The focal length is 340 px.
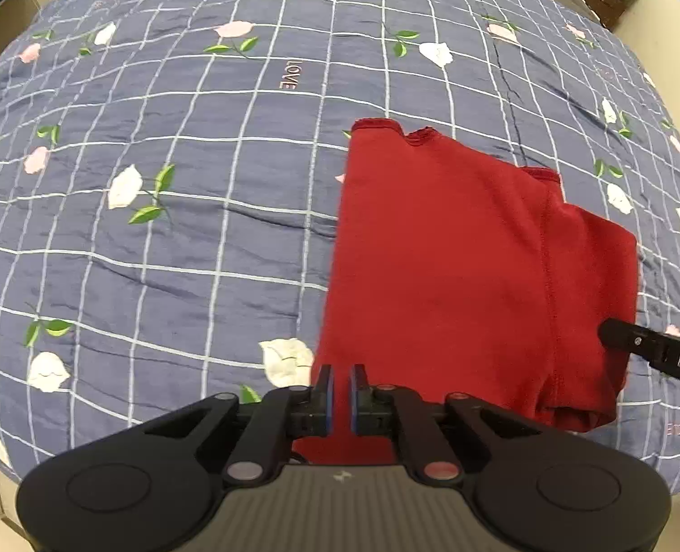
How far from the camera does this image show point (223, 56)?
1.058ft

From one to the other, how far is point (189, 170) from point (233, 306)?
0.137 meters

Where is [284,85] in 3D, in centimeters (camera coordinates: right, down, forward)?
(-5.9, -20.4, 31.2)

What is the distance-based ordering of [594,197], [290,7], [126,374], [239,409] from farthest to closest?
[290,7] > [594,197] > [126,374] > [239,409]

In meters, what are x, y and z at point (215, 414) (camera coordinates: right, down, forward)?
(-0.033, 0.036, 0.079)

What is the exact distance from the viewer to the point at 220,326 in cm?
24.6

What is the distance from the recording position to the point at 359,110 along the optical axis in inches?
12.11

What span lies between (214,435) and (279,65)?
377 mm

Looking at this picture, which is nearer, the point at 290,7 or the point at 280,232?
the point at 280,232

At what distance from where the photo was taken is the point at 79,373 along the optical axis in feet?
0.744

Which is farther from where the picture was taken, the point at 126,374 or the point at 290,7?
the point at 290,7

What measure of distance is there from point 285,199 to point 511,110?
0.945 feet

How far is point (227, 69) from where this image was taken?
317 millimetres

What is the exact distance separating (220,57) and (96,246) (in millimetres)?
259

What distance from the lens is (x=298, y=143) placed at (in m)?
0.291

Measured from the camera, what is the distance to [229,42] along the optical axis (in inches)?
12.95

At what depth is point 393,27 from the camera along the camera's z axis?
1.131ft

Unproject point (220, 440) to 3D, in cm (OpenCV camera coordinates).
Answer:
(-3.0, 4.1, 7.3)

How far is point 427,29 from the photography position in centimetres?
34.7

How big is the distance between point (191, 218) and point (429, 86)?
0.942 ft

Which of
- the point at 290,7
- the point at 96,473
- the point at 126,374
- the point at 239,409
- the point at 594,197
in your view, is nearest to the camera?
the point at 96,473

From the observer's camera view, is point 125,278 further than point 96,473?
Yes

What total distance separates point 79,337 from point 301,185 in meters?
0.250
